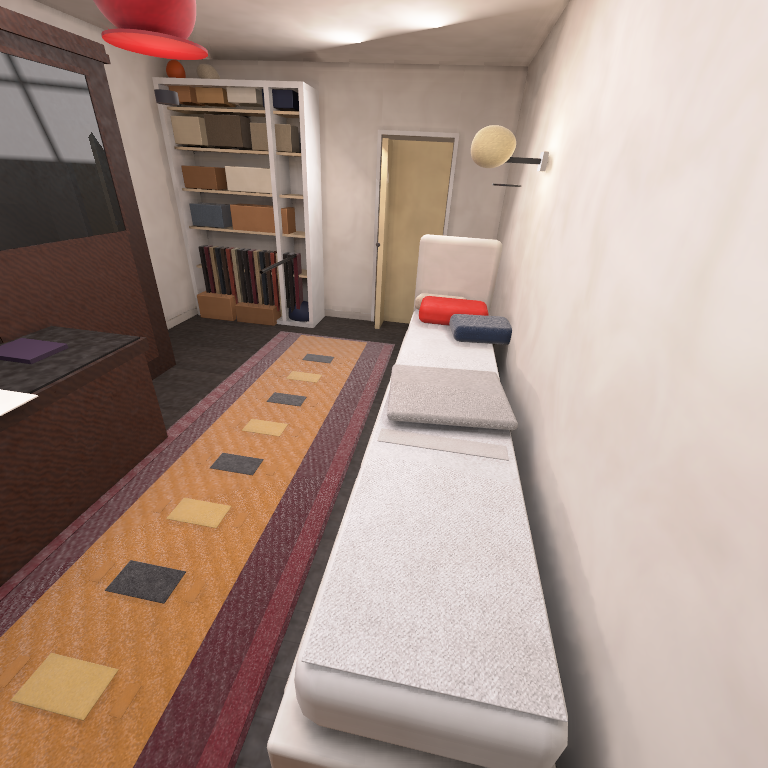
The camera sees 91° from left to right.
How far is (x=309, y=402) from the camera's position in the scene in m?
3.211

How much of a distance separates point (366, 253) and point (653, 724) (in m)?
4.635

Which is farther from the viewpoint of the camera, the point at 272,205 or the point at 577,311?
the point at 272,205

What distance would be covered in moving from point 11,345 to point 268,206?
2.957 meters

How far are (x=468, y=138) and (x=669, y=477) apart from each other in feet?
13.839

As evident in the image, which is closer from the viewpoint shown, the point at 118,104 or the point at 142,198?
the point at 118,104

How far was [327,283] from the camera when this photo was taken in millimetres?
4974

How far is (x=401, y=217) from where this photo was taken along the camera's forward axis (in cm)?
445.9

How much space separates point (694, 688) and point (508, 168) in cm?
447.0

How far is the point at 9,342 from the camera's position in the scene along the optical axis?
2.136m

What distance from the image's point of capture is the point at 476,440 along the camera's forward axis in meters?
1.751

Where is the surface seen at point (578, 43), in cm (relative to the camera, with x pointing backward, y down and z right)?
(-194.9, -175.4, 100.2)

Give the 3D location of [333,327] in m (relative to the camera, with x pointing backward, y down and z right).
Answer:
(-4.795, -0.716, -0.640)

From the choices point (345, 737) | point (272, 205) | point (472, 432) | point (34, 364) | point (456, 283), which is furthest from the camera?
point (272, 205)

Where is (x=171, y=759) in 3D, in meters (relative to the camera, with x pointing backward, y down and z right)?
(-1.257, 1.248, -0.706)

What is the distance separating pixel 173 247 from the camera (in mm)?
4428

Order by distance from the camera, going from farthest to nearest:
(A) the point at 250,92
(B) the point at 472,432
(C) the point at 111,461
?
(A) the point at 250,92
(C) the point at 111,461
(B) the point at 472,432

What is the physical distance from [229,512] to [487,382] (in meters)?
1.633

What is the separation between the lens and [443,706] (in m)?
0.885

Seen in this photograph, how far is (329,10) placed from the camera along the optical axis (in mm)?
2609

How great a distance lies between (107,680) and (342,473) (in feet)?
4.614

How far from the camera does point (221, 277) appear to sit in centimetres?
467.2

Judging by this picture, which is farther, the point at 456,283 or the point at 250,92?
the point at 250,92
